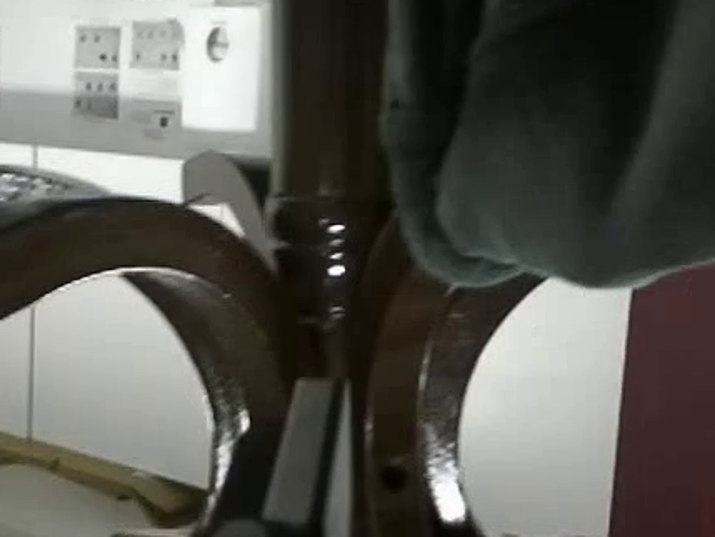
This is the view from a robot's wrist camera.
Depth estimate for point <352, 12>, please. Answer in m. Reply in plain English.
Depth: 0.321 metres.
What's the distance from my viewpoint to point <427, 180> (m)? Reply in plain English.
It's 0.249 metres away.
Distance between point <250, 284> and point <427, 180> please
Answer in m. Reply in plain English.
Estimated: 0.072 metres.
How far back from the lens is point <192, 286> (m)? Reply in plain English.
I'd say 0.291 metres.
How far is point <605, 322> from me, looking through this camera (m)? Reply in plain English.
Its depth is about 2.055 metres.
